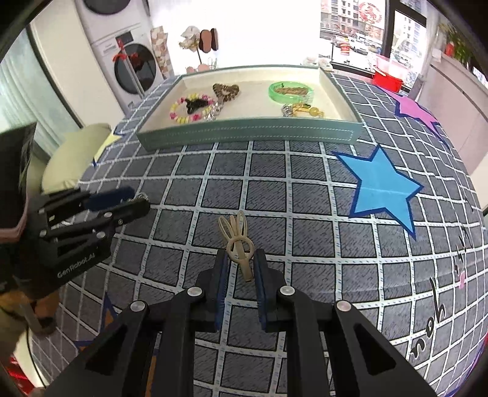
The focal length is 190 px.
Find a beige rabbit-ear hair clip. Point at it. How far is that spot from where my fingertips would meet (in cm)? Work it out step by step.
Where the fingertips would meet: pixel (240, 260), depth ≈ 12.9 cm
Beige rabbit-ear hair clip: pixel (238, 241), depth ≈ 13.2 cm
Forward = object depth - fingertip depth = 13.2 - 12.9 = 0.3 cm
Right of the fingertips ≈ -0.2 cm
Down from the fingertips ≈ -1.3 cm
Distance = √(forward² + right² + down²) = √(0.3² + (-0.2)² + (-1.3)²) = 1.3 cm
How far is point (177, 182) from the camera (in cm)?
19.8
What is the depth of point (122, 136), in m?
0.281
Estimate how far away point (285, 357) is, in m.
0.103
